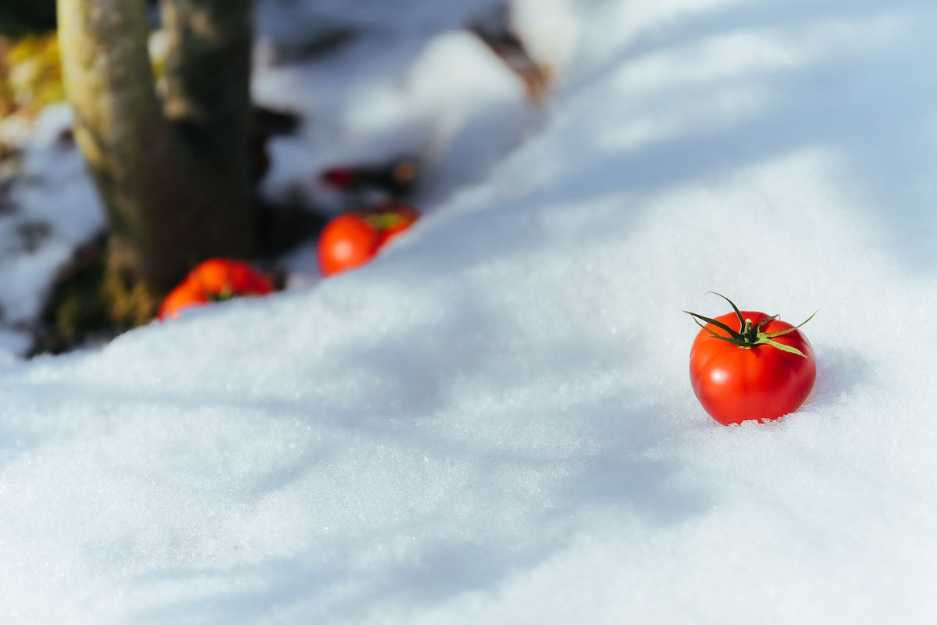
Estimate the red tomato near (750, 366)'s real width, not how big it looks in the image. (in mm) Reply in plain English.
I'd put it at 69 mm.
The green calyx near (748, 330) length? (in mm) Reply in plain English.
About 72 mm.
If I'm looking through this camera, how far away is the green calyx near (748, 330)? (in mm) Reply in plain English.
The green calyx near (748, 330) sits about 646 mm away.
